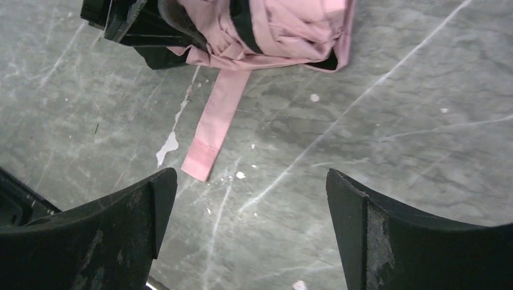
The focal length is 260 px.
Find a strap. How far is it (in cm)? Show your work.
Pixel: (214, 130)
Edges: (201, 116), (229, 127)
Size in the image = sqrt((229 - 201)**2 + (127 - 116)**2) = 30 px
Real size ~ 3.0 cm
Depth = focal length * real size / size in the image = 260 * 3.0 / 30 = 26.0 cm
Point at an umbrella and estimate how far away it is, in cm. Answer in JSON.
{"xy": [284, 29], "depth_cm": 17.8}
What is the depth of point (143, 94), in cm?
27.5
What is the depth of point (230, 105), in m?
0.246
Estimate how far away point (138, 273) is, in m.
0.103
